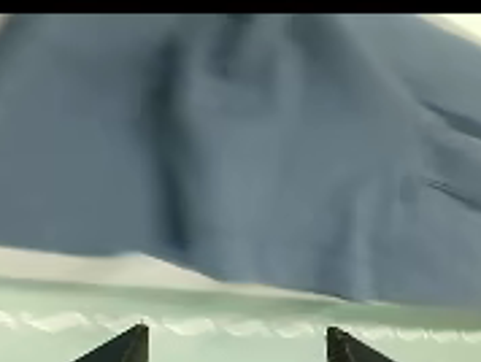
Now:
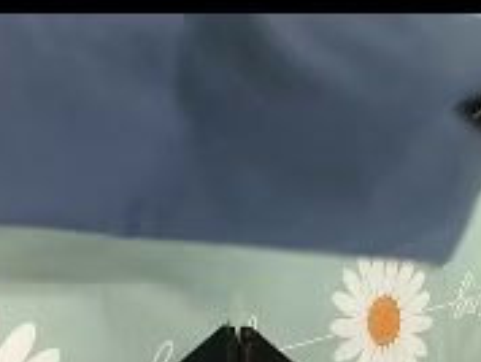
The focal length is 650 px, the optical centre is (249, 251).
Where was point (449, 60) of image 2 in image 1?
out of view
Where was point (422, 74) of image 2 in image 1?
out of view
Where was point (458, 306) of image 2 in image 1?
out of view
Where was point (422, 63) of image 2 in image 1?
out of view
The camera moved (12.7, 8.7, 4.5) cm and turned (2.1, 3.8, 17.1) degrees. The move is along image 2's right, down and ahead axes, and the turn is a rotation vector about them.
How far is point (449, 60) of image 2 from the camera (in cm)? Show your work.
Same point in image 1: out of view, so can't triangulate
Estimated depth ≈ 55.9 cm
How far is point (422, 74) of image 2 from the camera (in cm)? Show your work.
Same point in image 1: out of view, so can't triangulate
Estimated depth ≈ 53.5 cm
